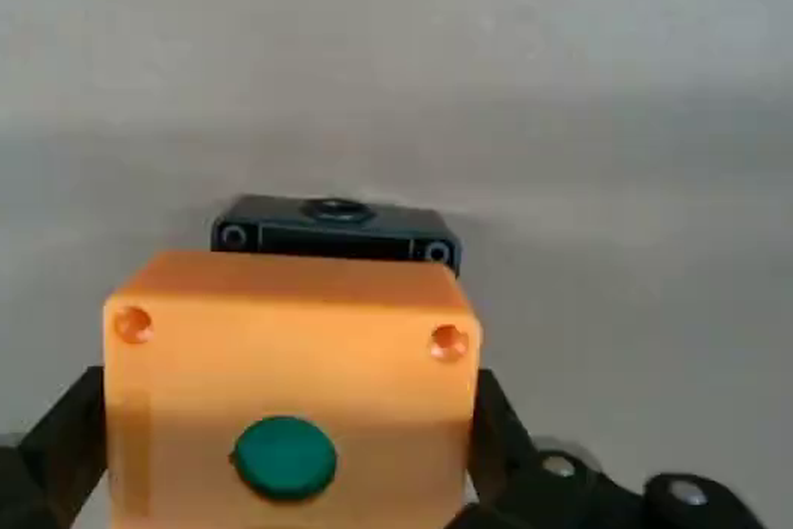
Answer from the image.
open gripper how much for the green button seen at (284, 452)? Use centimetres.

2.2 cm

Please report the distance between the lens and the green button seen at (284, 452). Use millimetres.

117 mm

